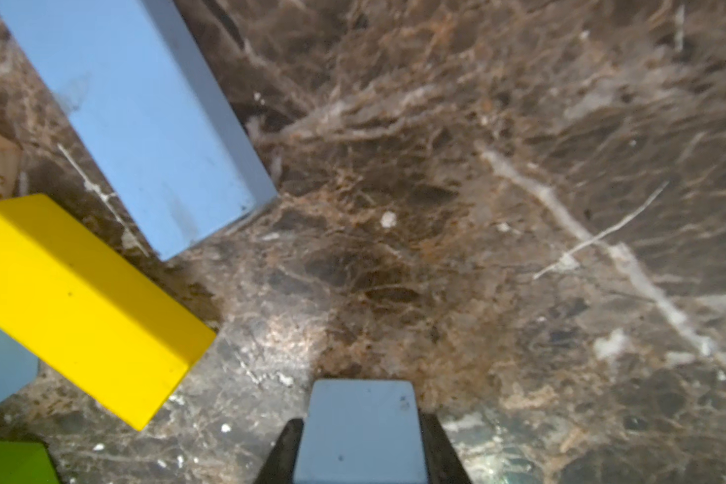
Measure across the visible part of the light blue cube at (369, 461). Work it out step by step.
True size ≈ 3.0 cm
Edges: (296, 461), (425, 461)
Size in pixels = 425 - 296 = 129 px
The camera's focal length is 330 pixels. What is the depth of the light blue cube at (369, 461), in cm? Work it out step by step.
Depth = focal length * true size / size in pixels = 330 * 3.0 / 129 = 7.7 cm
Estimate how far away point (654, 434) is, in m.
0.097
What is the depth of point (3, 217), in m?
0.079
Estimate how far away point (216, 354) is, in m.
0.103
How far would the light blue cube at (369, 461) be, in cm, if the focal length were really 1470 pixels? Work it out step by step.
Depth = focal length * true size / size in pixels = 1470 * 3.0 / 129 = 34.2 cm
